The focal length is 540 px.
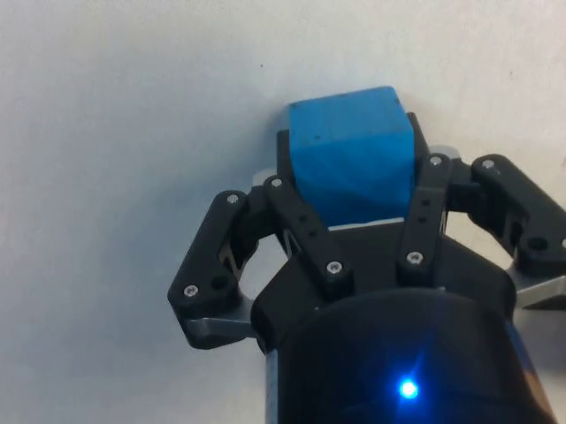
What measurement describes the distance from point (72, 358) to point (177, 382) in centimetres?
7.1

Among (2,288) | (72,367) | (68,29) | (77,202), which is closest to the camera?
(68,29)

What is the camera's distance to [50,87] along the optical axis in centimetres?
25.6

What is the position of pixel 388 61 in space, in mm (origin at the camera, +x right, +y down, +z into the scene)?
(47, -73, 246)

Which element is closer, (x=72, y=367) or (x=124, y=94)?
(x=124, y=94)

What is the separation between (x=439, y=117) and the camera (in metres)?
0.261

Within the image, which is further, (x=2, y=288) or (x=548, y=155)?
(x=2, y=288)

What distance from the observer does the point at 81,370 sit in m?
0.369

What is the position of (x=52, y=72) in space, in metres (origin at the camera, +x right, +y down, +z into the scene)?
(-0.108, -0.069, 0.251)

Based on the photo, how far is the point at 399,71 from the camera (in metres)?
0.249

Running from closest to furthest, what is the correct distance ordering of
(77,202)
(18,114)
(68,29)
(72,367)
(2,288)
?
(68,29)
(18,114)
(77,202)
(2,288)
(72,367)

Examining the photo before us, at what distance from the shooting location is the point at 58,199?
0.290 meters

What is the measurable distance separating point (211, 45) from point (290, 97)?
0.141 ft

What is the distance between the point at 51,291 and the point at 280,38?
8.12 inches

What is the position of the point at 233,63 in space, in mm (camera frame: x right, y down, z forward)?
(-24, -73, 247)

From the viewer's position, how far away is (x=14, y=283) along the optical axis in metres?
0.325

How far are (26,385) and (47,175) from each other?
6.98 inches

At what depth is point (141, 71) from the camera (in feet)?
0.822

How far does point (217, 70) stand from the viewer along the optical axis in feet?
0.818

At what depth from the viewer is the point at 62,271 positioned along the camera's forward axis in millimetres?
319

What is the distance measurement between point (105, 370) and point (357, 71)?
0.853ft

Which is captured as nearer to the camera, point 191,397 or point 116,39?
point 116,39
